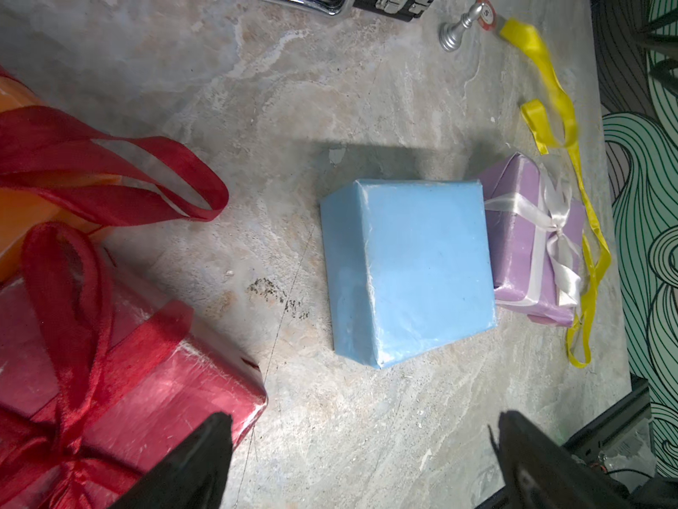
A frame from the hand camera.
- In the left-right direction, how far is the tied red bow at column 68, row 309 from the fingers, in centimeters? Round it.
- From here, 13 centimeters left.
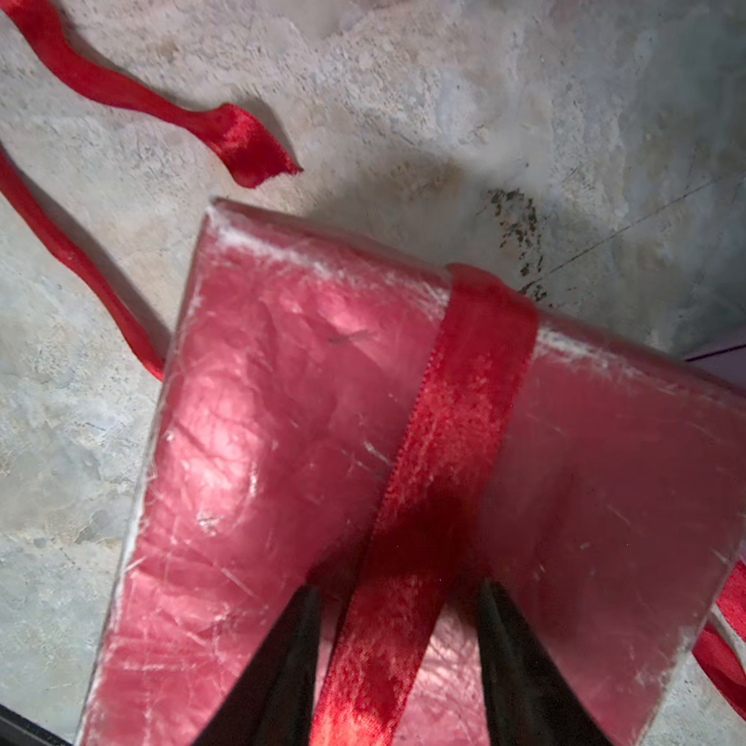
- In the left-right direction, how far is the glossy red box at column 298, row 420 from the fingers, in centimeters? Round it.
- From here, 2 centimeters left.
